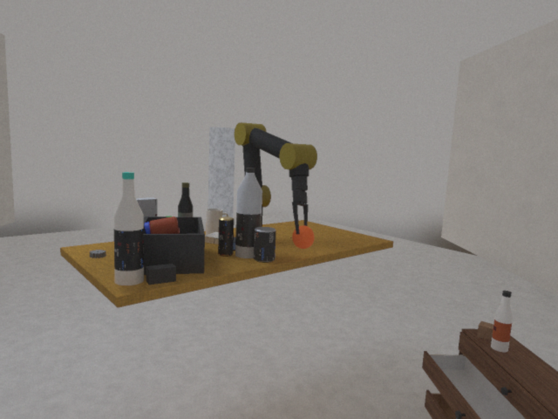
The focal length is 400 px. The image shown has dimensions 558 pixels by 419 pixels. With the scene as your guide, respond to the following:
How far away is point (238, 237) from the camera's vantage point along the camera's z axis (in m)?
1.40

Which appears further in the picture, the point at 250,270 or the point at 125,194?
the point at 250,270

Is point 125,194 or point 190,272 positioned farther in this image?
point 190,272

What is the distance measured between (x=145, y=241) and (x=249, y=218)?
364 millimetres

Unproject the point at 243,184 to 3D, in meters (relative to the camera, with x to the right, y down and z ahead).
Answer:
(-0.121, -0.085, 1.377)

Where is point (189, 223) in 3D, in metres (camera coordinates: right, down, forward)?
(-0.326, 0.049, 1.466)

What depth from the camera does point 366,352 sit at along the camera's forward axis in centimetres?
243.7

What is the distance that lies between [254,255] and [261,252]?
3.8 centimetres

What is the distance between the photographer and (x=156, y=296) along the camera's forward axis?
1071mm

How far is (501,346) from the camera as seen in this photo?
154.3cm

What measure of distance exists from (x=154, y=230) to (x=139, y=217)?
198 millimetres

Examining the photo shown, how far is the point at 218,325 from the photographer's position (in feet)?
8.89

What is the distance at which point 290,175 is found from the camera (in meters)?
1.41

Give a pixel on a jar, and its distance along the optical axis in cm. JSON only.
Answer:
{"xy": [162, 226], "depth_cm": 127.3}

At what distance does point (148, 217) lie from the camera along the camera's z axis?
4.695ft

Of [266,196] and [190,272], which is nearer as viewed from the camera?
[190,272]

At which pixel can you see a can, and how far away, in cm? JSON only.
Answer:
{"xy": [264, 244], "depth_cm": 134.3}

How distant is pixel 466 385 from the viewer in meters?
1.63

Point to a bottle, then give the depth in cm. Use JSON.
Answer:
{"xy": [248, 214], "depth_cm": 137.4}

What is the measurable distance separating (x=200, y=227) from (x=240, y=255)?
19.0 centimetres
